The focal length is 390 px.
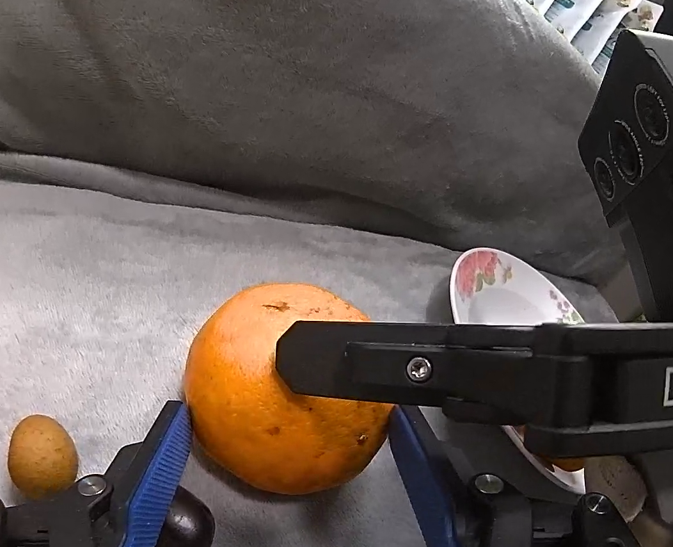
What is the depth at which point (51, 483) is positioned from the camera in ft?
0.26

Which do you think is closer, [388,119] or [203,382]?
[203,382]

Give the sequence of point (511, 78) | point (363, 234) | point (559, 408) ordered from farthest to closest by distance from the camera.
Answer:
point (363, 234), point (511, 78), point (559, 408)

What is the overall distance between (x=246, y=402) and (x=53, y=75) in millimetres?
173

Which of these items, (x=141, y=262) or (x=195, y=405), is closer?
(x=195, y=405)

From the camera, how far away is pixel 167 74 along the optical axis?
152 millimetres

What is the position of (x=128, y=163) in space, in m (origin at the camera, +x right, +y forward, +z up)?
(-0.114, 0.192, 0.064)

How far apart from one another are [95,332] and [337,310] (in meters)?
0.10

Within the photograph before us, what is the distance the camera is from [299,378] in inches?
3.75

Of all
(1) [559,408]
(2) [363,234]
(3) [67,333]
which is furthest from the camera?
(2) [363,234]

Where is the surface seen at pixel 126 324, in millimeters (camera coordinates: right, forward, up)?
(-84, 142, -20)

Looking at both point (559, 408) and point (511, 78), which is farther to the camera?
point (511, 78)

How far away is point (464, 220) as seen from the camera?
29.0cm

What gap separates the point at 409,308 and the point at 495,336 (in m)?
0.16

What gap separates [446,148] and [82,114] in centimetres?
20.3

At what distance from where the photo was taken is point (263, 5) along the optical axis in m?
0.14

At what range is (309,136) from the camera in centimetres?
19.9

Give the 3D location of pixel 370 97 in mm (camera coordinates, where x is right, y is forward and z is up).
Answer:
(19, 188, 90)

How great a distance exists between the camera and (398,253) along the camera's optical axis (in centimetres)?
26.5

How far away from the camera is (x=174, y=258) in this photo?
176 mm

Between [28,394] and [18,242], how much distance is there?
0.08 meters

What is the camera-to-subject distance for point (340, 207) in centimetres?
25.4

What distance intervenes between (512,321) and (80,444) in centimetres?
26.9
